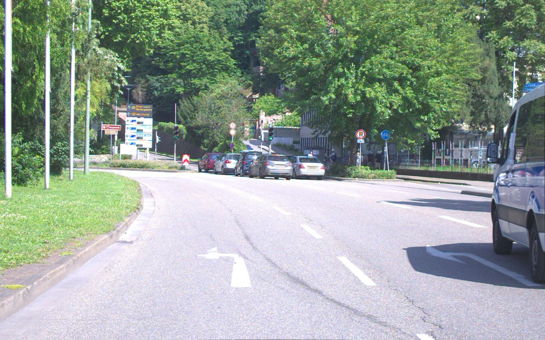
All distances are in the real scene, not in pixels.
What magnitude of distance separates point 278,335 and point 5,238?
703 centimetres

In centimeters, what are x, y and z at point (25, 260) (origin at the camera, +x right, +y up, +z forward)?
(-290, -111, 1152)

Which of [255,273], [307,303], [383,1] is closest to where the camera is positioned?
[307,303]

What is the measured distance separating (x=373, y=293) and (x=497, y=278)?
204cm

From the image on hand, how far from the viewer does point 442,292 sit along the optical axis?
1040 cm

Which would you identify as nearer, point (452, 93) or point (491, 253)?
point (491, 253)

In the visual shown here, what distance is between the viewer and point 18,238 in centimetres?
1403

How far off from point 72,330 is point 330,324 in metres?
2.26

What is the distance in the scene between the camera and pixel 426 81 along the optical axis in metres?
60.5

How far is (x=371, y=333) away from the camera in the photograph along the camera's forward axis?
8239 millimetres

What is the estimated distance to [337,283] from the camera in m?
11.2

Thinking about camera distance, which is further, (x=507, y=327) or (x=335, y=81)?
(x=335, y=81)

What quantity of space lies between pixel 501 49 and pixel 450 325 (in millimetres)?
65702

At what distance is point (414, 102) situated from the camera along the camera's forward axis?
5950 cm

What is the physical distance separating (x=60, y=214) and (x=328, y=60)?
40.3m

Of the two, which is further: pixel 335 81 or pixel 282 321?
pixel 335 81

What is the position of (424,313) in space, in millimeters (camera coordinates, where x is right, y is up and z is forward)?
(1451, -1378, 9189)

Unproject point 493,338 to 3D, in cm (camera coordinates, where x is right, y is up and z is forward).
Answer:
(182, -139, 794)

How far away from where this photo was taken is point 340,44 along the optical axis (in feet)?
190

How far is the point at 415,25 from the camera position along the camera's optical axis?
6304cm

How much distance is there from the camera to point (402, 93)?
2359 inches

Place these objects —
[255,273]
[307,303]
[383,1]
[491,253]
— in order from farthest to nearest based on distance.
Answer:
[383,1] → [491,253] → [255,273] → [307,303]

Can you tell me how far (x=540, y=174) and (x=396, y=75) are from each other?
4857cm
